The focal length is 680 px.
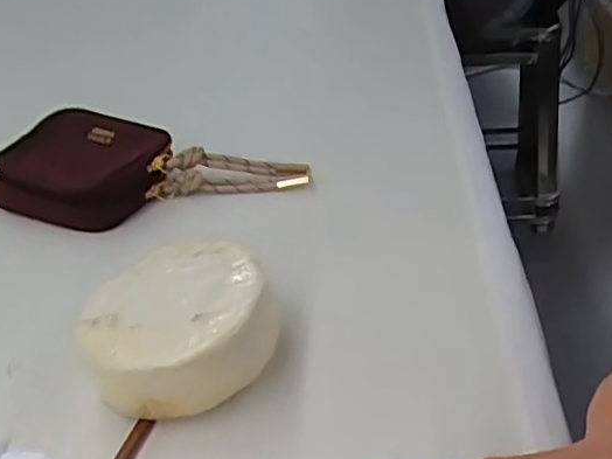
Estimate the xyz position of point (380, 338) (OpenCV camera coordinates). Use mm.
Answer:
(48, 71, 440)

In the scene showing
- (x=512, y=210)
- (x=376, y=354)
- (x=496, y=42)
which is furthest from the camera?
(x=512, y=210)

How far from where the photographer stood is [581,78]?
2185mm

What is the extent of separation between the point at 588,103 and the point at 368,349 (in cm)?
124.9

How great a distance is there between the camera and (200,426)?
13.00 inches

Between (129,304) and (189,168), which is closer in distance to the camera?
(129,304)

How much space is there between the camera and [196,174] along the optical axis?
0.493 m

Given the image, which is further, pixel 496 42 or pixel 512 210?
pixel 512 210

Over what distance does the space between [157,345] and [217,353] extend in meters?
0.030

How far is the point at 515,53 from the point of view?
1.473 meters

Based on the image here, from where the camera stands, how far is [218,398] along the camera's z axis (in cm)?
32.8

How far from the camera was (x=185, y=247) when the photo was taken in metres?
0.379

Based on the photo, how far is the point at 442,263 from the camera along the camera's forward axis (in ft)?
1.505

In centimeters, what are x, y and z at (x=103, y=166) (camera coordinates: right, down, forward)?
(-14.0, -4.4, 48.5)

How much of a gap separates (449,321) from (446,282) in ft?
0.088

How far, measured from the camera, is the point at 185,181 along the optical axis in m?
0.493

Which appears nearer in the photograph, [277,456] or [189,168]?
[277,456]

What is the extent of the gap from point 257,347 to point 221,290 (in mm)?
33

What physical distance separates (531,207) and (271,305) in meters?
1.390

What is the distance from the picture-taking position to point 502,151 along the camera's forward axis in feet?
6.499

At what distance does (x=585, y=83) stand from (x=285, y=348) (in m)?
2.113

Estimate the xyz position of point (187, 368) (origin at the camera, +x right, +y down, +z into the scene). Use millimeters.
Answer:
(-53, 63, 312)

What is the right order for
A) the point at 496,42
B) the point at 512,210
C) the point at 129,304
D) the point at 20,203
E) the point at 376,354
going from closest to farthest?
the point at 129,304, the point at 376,354, the point at 20,203, the point at 496,42, the point at 512,210
